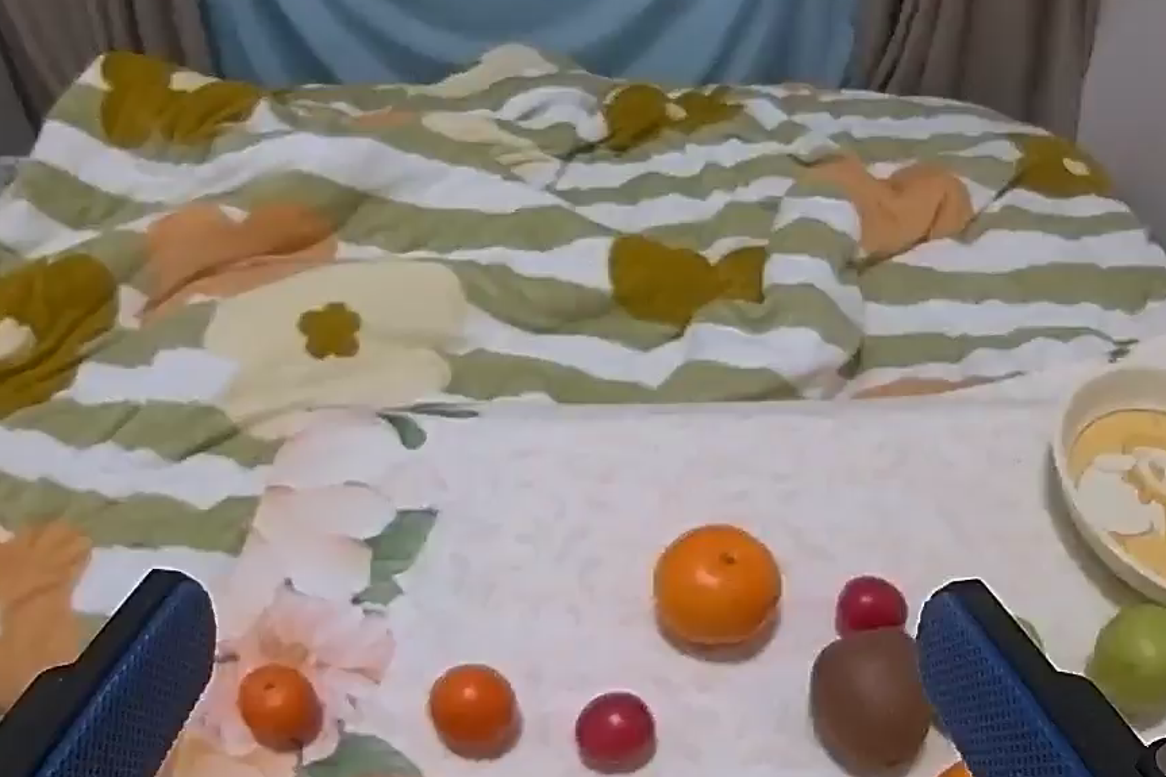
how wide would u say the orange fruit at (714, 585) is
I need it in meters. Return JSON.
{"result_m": 0.057}
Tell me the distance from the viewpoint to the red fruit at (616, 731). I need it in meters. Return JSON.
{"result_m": 0.313}
